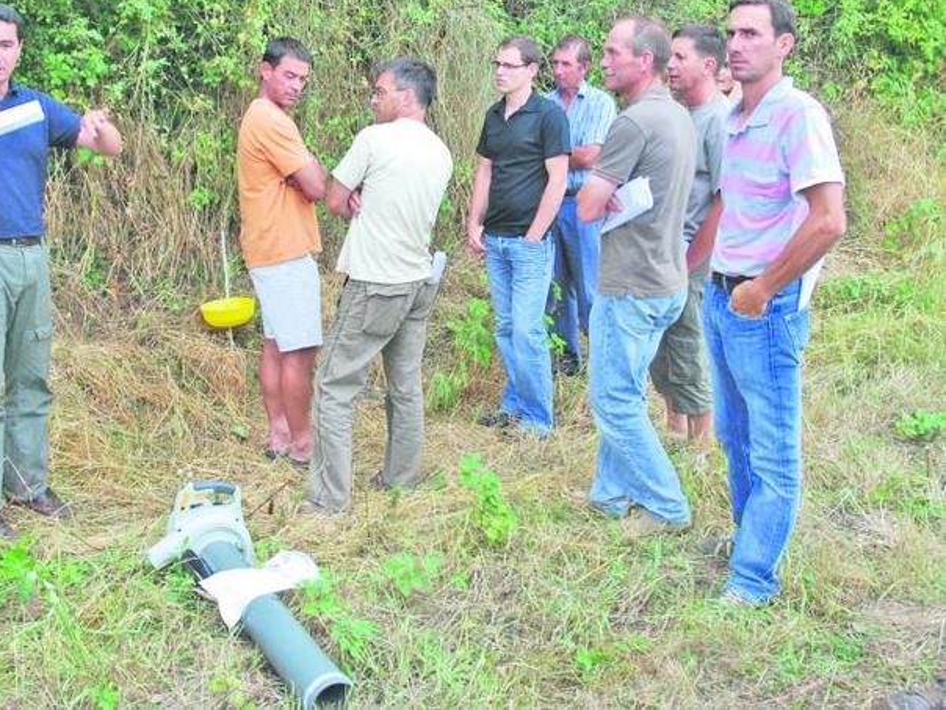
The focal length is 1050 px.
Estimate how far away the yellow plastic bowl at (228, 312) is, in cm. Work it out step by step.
Edges: (200, 317), (257, 308)
Real span: about 31.2 cm
Span in the image = sqrt((257 - 200)^2 + (317 - 308)^2) = 58 px
Depth = focal length * real span / span in the image = 1050 * 31.2 / 58 = 564.8 cm
